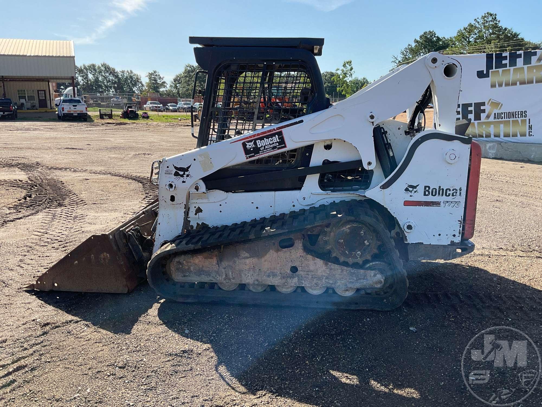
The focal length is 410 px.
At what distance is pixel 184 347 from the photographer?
11.7 feet

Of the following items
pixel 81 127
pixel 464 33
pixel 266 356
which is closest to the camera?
pixel 266 356

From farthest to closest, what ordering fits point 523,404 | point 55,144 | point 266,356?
point 55,144
point 266,356
point 523,404

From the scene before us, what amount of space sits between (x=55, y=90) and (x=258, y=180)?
61927 mm

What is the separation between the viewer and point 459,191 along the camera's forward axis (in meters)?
4.11

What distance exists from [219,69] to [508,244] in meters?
4.81

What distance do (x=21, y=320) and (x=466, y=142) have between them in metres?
4.64

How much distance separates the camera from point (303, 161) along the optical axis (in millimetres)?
4297

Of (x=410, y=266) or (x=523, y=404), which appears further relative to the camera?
(x=410, y=266)

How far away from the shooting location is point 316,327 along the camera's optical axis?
152 inches

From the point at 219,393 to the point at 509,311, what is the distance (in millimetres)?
2998

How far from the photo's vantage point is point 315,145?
424cm

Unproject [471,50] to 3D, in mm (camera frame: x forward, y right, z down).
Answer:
(25219, 12291, -9341)

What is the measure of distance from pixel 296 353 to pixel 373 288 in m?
1.06

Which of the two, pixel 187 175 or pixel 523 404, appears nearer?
pixel 523 404

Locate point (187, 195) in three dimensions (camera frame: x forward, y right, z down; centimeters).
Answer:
(435, -88, -9)

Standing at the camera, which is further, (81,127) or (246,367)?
(81,127)

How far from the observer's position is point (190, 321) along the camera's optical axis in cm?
396

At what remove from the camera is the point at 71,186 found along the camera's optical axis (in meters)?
9.68

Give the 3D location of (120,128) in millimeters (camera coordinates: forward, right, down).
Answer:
(26219, -9590, -4765)

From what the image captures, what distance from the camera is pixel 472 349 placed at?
352 cm

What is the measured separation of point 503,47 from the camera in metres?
42.6

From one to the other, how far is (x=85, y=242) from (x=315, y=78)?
2.95 m
